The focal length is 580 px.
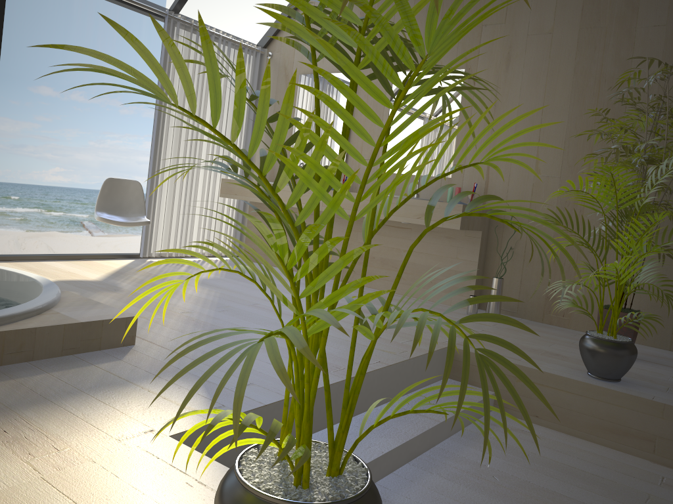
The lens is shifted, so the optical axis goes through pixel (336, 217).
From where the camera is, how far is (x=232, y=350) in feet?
2.59

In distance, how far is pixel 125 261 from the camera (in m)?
4.76

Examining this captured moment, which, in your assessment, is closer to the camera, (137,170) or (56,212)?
(56,212)

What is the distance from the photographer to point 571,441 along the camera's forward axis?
8.72ft

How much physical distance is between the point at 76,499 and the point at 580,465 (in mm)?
1989

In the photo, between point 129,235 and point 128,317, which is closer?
point 128,317

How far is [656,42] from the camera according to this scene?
380cm

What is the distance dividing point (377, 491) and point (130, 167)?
15.0 metres

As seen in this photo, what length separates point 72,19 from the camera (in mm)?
13816

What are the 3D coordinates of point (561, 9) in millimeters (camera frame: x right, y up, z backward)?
(1613, 1490, -4168)

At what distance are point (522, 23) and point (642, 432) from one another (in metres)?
2.97

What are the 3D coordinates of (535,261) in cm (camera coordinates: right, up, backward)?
(144, -32, -420)

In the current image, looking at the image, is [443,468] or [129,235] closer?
[443,468]

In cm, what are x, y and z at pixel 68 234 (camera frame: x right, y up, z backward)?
(-656, -43, -1422)

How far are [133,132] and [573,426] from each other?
46.0 feet

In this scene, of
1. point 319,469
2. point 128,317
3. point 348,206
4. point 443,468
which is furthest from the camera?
point 348,206

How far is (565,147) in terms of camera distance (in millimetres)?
4114

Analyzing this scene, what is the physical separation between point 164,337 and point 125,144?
13.2 metres

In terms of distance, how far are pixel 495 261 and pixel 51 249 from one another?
1258 cm

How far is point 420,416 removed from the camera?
2.50m

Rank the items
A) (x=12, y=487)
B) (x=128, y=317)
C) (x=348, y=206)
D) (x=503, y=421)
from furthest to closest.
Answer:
(x=348, y=206), (x=128, y=317), (x=12, y=487), (x=503, y=421)

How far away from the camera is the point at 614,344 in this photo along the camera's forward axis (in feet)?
8.89

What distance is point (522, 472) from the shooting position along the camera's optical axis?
228cm
